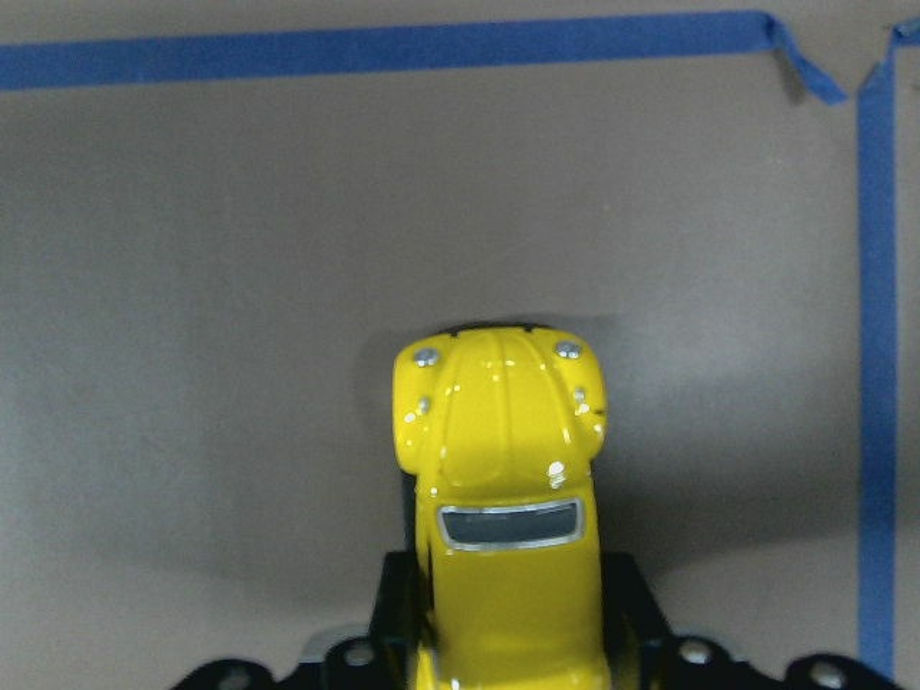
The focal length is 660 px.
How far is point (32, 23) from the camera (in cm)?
15.3
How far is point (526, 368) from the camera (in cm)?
14.3
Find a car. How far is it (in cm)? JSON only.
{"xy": [499, 406], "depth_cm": 14.1}
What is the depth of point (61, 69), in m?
0.15
